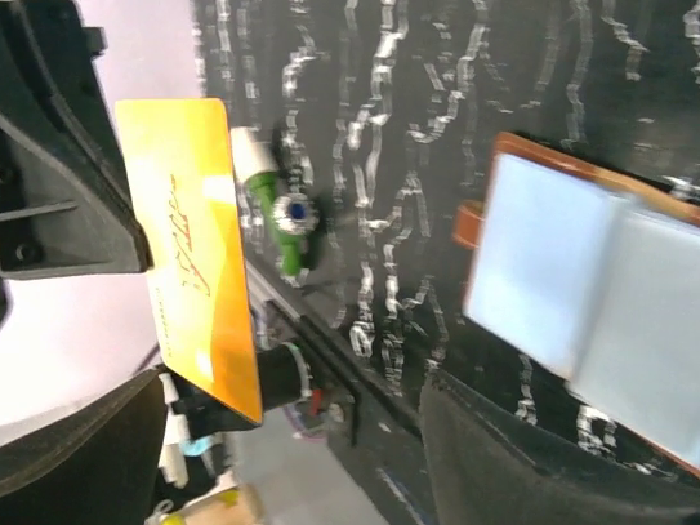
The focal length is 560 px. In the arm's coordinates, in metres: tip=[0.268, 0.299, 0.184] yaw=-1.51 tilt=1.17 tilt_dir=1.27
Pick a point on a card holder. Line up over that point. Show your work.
Card holder: at (672, 306)
Going straight down, the gripper lands at: (678, 265)
Error right in the image ≈ 0.002 m
Error up in the image ≈ -0.017 m
Image right, in the arm's axes = (cos(yaw), sin(yaw)) = (cos(-1.51), sin(-1.51)) = (0.061, -0.998)
Image up, in the arm's axes = (-sin(yaw), cos(yaw)) = (0.998, 0.061)
Move = error right · image right + error up · image up = 0.002 · (0.061, -0.998) + (-0.017) · (0.998, 0.061) = (-0.017, -0.003) m
Goal = tip + move = (0.268, 0.299) + (-0.017, -0.003) = (0.251, 0.296) m
Distance to move = √((-0.017)² + (-0.003)²) = 0.017 m
Lined up already (within 0.02 m)? 0.017 < 0.02, so yes
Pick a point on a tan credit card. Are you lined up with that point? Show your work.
Tan credit card: at (174, 130)
Going straight down, the gripper lands at: (678, 265)
Error right in the image ≈ -0.036 m
Error up in the image ≈ 0.058 m
Image right, in the arm's axes = (cos(yaw), sin(yaw)) = (cos(-1.51), sin(-1.51)) = (0.061, -0.998)
Image up, in the arm's axes = (-sin(yaw), cos(yaw)) = (0.998, 0.061)
Move = error right · image right + error up · image up = -0.036 · (0.061, -0.998) + 0.058 · (0.998, 0.061) = (0.056, 0.039) m
Goal = tip + move = (0.268, 0.299) + (0.056, 0.039) = (0.324, 0.338) m
Distance to move = √(0.056² + 0.039²) = 0.068 m
Lined up (within 0.02 m)? 0.068 ≥ 0.02, so no
